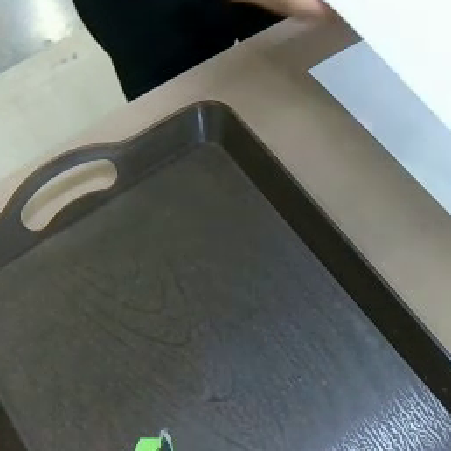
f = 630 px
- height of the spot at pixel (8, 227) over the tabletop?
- 2.3 centimetres
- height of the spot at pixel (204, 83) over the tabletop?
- 0.0 centimetres
